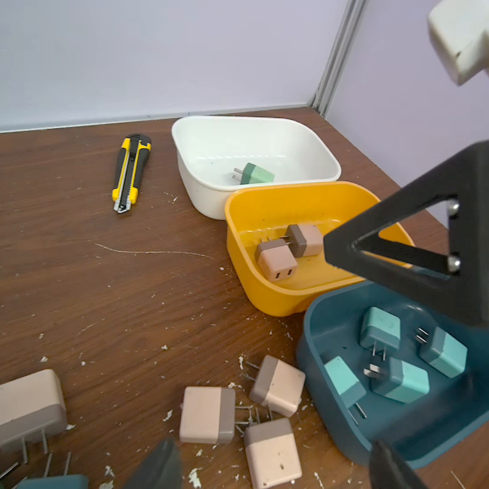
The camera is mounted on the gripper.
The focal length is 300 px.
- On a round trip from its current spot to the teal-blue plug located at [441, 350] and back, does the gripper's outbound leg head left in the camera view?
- No.
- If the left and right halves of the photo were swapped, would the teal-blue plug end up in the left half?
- Yes.
